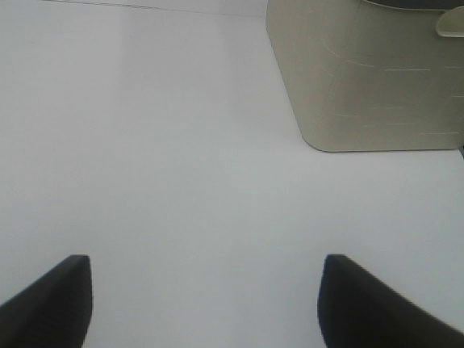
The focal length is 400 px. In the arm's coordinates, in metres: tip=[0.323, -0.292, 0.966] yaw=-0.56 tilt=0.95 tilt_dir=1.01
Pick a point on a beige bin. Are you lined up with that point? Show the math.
Beige bin: pixel (367, 81)
Going straight down, the gripper lands: below the image
Gap right in the image: about 0.161 m
Gap up in the image: about 0.255 m
Image right, in the arm's axes = (cos(yaw), sin(yaw)) = (cos(-0.56), sin(-0.56)) = (0.847, -0.531)
Image up, in the arm's axes = (-sin(yaw), cos(yaw)) = (0.531, 0.847)
Move = gap right * image right + gap up * image up = 0.161 * (0.847, -0.531) + 0.255 * (0.531, 0.847) = (0.272, 0.130) m
Target = tip + move = (0.323, -0.292) + (0.272, 0.130) = (0.595, -0.162) m
Length of the move = sqrt(0.272^2 + 0.130^2) = 0.301 m
Lined up (within 0.02 m)? 0.301 >= 0.02, so no
